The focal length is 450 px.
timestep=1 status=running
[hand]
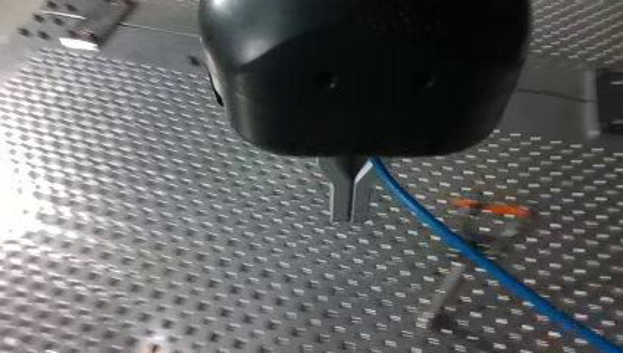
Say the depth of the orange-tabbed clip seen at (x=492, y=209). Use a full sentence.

From where the picture was taken, the orange-tabbed clip seen at (x=492, y=209) is about 40.8 cm away.

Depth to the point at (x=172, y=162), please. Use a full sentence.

The point at (x=172, y=162) has a depth from the camera of 44.8 cm.

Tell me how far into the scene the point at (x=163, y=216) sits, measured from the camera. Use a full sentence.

Relative to the camera, the point at (x=163, y=216) sits at a depth of 41.3 cm.

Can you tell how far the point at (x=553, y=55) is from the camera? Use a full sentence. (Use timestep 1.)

The camera is separated from the point at (x=553, y=55) by 52.3 cm.

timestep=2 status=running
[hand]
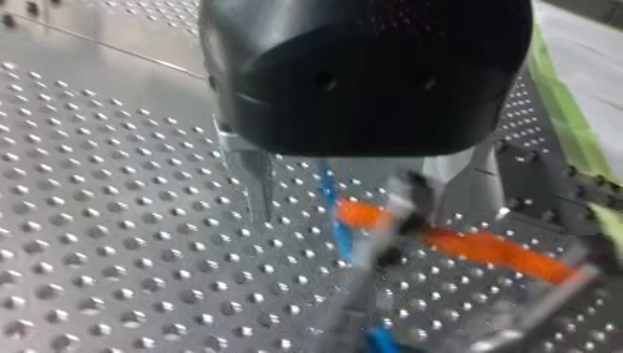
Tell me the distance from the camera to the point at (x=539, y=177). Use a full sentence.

The scene depth at the point at (x=539, y=177) is 39.4 cm.

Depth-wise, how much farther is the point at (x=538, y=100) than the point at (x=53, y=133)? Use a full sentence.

In this image, the point at (x=538, y=100) is behind the point at (x=53, y=133) by roughly 24.5 cm.

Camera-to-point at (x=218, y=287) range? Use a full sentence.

By my estimate, the point at (x=218, y=287) is 23.1 cm from the camera.

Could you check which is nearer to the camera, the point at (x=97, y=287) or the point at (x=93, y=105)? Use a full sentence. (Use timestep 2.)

Between the point at (x=97, y=287) and the point at (x=93, y=105), the one more in the foreground is the point at (x=97, y=287).

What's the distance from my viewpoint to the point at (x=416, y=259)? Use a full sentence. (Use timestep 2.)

The scene depth at the point at (x=416, y=259) is 28.3 cm.

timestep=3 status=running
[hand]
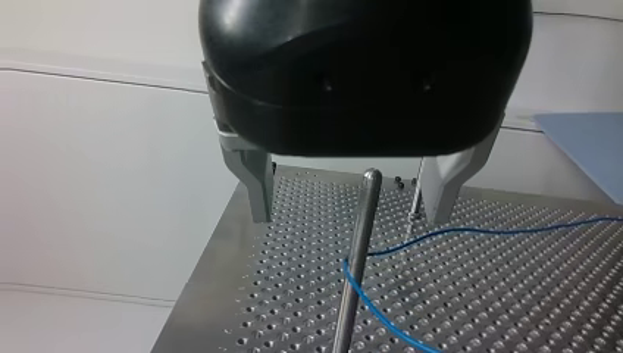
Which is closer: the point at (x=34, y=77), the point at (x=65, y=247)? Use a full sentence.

For the point at (x=34, y=77) versus the point at (x=65, y=247), closer to the camera is the point at (x=34, y=77).

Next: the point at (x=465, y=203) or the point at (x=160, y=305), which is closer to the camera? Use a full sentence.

Comparing the point at (x=465, y=203) with the point at (x=160, y=305), the nearer to the camera is the point at (x=465, y=203).

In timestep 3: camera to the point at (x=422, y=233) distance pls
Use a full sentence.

The distance between the lens and the point at (x=422, y=233) is 57.0 cm.

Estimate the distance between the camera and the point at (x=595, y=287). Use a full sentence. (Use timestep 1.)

From the lens, the point at (x=595, y=287) is about 36.5 cm away.

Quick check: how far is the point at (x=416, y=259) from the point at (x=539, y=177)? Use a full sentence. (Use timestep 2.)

Going straight from the point at (x=416, y=259) to the point at (x=539, y=177) covers 18.2 cm.

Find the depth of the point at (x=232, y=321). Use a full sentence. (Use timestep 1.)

Looking through the camera, the point at (x=232, y=321) is about 35.5 cm away.

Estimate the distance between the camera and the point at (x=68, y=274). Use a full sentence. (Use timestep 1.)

Relative to the camera, the point at (x=68, y=274) sits at a depth of 37.9 cm.

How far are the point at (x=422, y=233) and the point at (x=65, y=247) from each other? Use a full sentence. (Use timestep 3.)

The distance from the point at (x=422, y=233) to the point at (x=65, y=247) is 120.6 cm.

